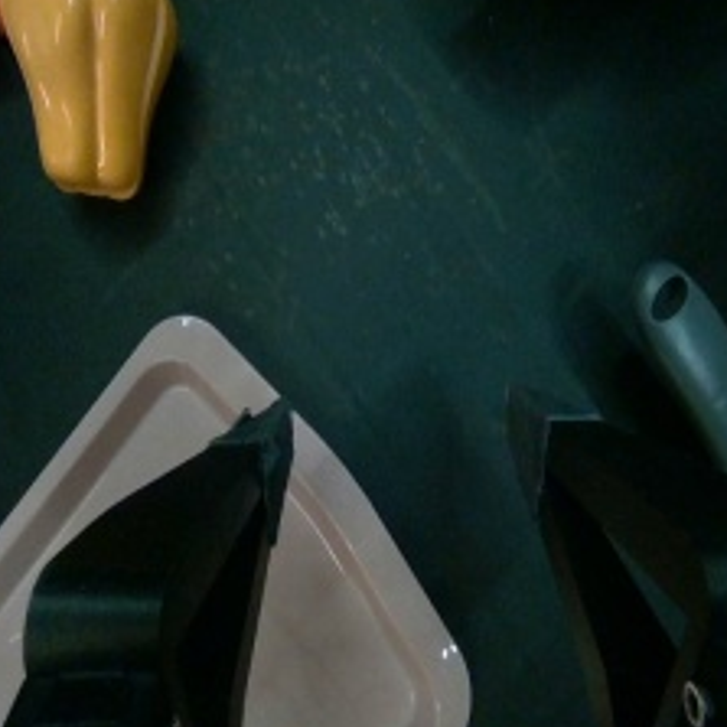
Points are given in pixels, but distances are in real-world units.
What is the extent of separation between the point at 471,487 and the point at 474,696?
59mm

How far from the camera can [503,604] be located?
196 mm

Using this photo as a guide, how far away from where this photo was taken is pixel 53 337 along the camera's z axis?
0.704 ft

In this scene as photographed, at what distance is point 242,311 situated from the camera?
8.33 inches

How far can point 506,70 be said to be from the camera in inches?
8.40

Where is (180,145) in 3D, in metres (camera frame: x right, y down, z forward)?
(-0.078, -0.070, 0.219)

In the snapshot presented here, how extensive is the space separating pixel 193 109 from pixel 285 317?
80 millimetres

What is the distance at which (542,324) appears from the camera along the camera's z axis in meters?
0.204

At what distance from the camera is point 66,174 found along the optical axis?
190 mm

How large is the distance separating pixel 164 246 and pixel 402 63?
4.58 inches

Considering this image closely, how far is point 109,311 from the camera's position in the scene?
8.44 inches

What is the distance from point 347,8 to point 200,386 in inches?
5.36

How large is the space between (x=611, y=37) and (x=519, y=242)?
78 mm

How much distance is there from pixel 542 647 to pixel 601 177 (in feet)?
0.466

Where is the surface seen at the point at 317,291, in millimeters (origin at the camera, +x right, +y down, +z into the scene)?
(-19, -22, 210)

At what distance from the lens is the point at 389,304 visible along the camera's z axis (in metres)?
0.208

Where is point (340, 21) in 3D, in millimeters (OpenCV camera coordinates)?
(-10, -111, 220)

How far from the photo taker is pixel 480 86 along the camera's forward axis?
0.214m
